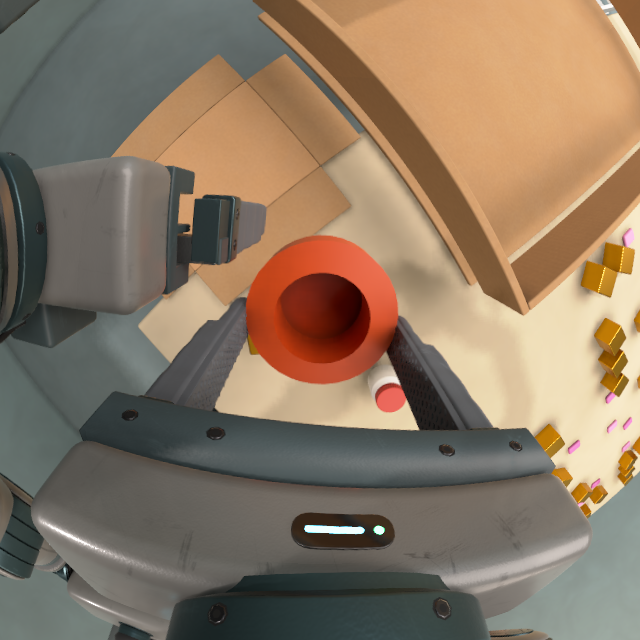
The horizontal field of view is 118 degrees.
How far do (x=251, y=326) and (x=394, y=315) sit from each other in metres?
0.088

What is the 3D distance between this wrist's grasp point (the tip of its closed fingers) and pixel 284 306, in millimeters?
30

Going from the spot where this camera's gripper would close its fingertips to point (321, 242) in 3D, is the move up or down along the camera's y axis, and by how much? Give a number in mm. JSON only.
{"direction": "up", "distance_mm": 46}

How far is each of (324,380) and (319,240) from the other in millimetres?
90

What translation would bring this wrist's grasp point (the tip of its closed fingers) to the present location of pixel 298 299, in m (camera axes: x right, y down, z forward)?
(-0.015, -0.017, 0.011)

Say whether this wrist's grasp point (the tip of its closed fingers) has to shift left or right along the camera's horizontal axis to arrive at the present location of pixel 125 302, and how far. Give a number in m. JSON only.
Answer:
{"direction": "left", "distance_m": 0.056}

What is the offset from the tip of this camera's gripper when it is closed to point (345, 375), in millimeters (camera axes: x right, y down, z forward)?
(17, 34, -7)

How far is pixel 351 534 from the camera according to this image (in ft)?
0.152

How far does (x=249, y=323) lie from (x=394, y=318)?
0.089 m

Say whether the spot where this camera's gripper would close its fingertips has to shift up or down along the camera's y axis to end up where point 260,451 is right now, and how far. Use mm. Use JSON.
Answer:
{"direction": "down", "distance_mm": 28}

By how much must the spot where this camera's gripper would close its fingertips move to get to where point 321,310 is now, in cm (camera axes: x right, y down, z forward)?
(0.1, -0.9, 1.4)

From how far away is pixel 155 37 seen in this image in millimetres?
886

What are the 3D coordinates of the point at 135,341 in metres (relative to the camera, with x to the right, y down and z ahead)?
(-0.952, 0.111, 1.406)

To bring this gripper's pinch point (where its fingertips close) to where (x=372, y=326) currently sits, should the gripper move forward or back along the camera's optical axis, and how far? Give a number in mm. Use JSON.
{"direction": "back", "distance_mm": 22}

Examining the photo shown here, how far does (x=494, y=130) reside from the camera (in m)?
0.453

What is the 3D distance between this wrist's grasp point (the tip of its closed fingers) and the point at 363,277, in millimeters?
49

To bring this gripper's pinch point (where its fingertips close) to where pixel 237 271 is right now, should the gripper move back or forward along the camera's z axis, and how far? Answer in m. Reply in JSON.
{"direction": "forward", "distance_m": 0.343}

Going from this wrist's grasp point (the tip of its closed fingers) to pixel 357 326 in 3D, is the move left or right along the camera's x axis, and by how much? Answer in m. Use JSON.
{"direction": "right", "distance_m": 0.026}

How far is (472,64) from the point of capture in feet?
1.329

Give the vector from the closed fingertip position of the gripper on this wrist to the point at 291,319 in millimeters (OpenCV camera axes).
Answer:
(-20, -2, 16)
